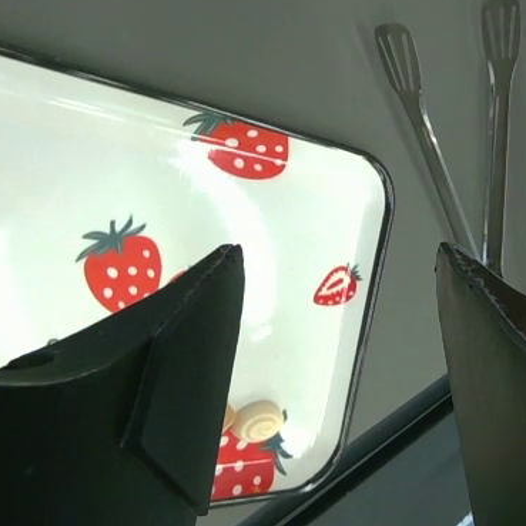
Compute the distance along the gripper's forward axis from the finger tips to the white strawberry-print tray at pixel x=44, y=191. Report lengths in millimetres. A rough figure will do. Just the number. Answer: 117
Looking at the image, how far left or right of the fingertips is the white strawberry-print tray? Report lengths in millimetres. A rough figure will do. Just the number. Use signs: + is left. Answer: 167
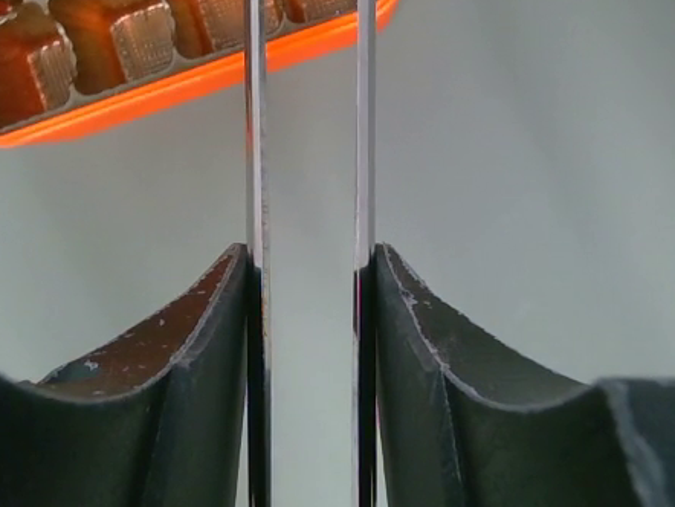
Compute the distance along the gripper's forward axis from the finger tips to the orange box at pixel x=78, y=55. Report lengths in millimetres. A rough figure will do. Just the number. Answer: 109
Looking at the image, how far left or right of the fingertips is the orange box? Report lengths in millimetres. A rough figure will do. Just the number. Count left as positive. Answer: 95
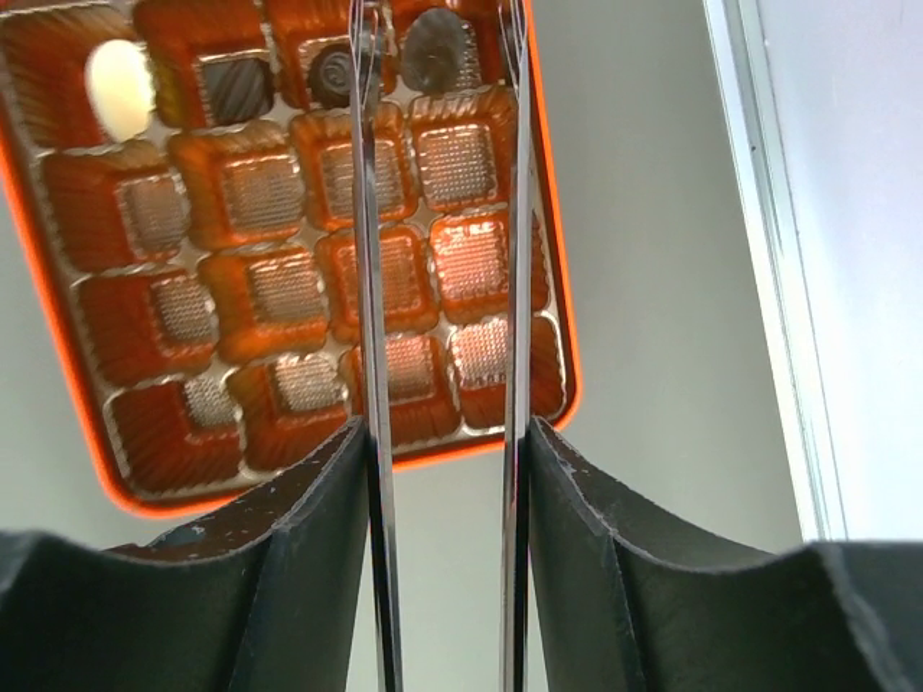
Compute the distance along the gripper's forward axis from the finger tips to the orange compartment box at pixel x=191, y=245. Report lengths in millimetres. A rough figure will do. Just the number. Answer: 108
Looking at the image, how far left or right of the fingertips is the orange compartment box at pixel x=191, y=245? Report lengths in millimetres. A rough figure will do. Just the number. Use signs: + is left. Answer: 111
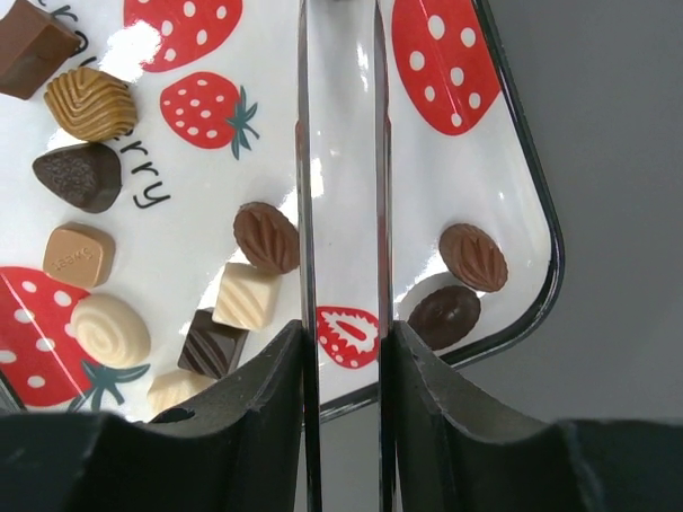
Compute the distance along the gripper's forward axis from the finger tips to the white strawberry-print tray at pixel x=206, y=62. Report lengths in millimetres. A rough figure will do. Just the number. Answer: 109
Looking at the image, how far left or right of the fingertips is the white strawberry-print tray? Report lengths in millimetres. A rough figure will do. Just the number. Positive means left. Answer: 62
